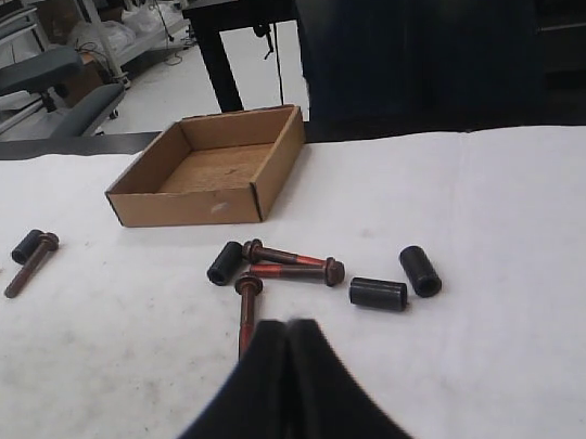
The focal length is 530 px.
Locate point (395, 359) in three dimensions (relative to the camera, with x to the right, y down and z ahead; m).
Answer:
(0.059, 0.080, 0.308)

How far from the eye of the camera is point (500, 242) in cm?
36.9

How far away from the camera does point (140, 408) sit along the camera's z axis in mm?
324

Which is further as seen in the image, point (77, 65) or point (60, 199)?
point (77, 65)

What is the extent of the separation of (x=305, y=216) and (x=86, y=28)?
3.558 meters

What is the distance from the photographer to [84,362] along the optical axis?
14.52 inches

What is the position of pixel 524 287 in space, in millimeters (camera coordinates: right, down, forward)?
(141, 42, 330)

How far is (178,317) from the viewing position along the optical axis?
0.384 m

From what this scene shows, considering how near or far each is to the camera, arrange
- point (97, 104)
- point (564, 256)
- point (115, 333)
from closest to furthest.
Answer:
point (564, 256) < point (115, 333) < point (97, 104)

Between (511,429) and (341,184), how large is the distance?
26.7cm

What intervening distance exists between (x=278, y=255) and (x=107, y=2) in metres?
4.097

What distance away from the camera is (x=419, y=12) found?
612 mm

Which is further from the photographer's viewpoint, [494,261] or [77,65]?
[77,65]

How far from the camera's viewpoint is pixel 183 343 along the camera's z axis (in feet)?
1.184

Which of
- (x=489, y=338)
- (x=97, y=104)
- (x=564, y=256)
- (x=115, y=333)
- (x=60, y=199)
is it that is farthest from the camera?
(x=97, y=104)

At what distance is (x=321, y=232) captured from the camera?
16.88 inches

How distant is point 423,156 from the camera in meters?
0.487

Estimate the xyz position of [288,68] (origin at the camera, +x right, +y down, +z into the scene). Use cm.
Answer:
(-2.8, -86.6, 303.6)

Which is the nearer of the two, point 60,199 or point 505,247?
point 505,247

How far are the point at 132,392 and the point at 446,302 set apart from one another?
0.670 feet

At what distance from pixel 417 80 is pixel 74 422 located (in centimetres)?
52.8

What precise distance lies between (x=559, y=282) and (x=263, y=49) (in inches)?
133.60

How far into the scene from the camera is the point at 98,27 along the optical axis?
135.24 inches
